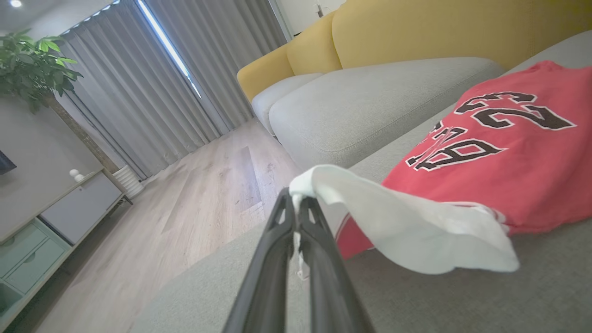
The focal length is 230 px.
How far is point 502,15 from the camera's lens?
53.8 cm

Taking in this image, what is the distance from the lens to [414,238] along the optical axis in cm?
9.0

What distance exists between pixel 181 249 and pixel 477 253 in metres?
1.320

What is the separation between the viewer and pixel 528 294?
0.136 meters

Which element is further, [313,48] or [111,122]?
[111,122]

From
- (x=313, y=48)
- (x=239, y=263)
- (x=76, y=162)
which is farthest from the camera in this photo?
(x=76, y=162)

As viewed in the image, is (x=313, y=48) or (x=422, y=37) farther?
(x=313, y=48)

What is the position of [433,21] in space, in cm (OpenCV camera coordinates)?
(45.4, -51.4, 72.0)

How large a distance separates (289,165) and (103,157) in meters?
2.511

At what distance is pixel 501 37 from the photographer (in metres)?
0.565

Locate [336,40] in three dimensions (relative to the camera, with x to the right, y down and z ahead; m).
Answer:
(0.250, -0.838, 1.368)

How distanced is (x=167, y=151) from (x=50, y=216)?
76.25 inches

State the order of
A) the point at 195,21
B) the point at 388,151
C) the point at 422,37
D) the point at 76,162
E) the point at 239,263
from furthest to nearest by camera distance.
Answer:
1. the point at 195,21
2. the point at 76,162
3. the point at 422,37
4. the point at 388,151
5. the point at 239,263

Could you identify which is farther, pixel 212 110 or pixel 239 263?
pixel 212 110

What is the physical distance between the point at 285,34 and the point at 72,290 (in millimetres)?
3472

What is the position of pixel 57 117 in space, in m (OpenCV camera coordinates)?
(-2.703, -0.671, 2.418)

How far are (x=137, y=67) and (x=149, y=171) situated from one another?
1.434 metres

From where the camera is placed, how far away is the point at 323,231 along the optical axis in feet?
0.252

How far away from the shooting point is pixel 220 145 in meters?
2.874

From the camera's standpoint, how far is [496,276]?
0.152 meters

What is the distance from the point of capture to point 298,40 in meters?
1.969

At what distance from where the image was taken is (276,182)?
1.310 m

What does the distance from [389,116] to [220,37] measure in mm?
3248
